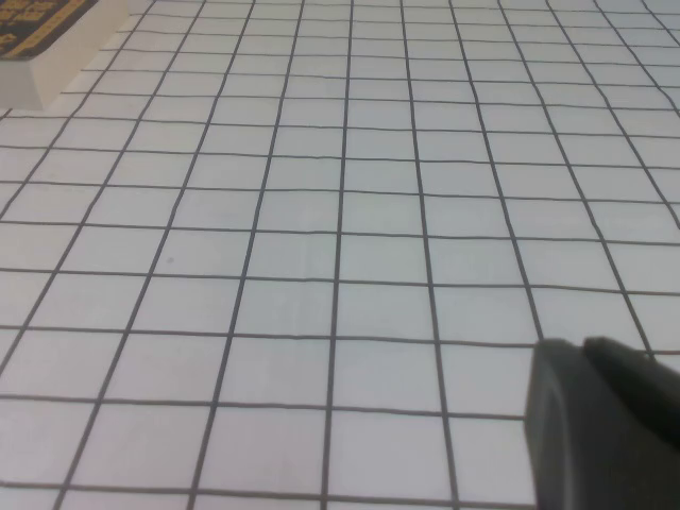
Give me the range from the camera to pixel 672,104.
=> Approximately 476 millimetres
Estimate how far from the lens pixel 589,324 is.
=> Approximately 311 millimetres
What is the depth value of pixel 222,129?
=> Approximately 432 millimetres
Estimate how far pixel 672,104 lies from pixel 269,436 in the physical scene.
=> Approximately 396 millimetres
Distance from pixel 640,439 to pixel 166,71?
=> Approximately 475 millimetres
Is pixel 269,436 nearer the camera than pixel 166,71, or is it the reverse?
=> Pixel 269,436
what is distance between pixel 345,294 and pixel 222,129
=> Approximately 173 millimetres
